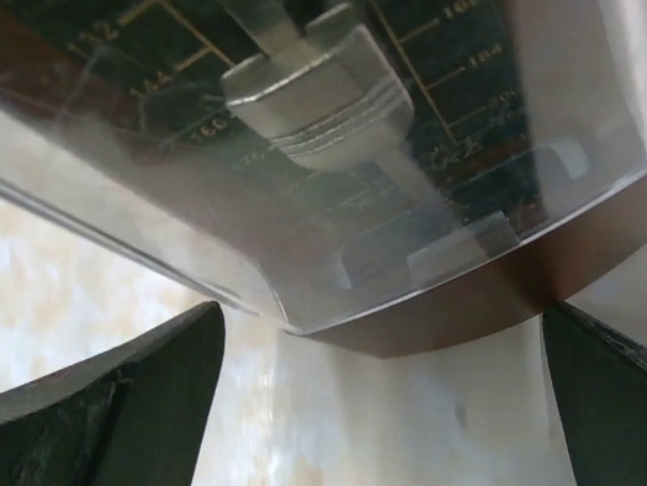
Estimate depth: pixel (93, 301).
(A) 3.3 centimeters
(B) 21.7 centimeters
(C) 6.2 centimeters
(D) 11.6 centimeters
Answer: B
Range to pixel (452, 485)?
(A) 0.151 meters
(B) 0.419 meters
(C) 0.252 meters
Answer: A
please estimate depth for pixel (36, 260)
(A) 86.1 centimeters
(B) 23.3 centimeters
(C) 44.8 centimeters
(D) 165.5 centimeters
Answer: B
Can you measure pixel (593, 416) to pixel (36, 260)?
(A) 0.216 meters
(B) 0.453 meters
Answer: A
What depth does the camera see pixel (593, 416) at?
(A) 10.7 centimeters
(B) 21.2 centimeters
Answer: A
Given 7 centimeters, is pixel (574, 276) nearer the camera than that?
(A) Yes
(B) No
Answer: B
